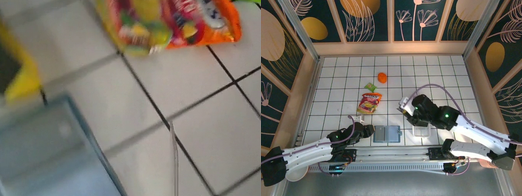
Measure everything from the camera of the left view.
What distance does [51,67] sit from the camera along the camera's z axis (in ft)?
1.150

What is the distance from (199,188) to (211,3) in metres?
0.213

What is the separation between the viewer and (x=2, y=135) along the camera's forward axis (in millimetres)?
311

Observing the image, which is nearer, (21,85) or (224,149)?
(21,85)

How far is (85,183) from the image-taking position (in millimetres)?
286

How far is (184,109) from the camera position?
32.8cm

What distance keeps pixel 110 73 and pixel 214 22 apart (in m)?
0.132

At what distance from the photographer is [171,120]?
0.322 meters

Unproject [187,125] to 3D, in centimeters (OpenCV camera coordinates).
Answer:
(6.3, 3.0, 31.9)

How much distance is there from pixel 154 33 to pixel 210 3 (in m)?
0.081

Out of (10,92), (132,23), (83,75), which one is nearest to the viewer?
(10,92)

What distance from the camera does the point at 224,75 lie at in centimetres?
34.5

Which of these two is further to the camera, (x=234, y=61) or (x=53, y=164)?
(x=234, y=61)

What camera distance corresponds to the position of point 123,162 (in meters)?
0.303

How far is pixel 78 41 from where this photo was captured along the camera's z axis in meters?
0.365

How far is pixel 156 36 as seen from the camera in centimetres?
32.3

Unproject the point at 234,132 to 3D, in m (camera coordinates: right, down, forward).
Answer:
(0.117, 0.038, 0.316)

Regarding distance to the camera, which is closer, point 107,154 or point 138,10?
point 107,154

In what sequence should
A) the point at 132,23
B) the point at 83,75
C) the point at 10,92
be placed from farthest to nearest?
the point at 83,75
the point at 132,23
the point at 10,92

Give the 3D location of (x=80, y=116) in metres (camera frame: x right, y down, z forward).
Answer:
(-0.053, 0.020, 0.323)

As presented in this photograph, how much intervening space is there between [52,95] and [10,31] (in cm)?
9.9

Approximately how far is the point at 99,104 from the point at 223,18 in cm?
17.4

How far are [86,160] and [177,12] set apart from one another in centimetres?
18.8
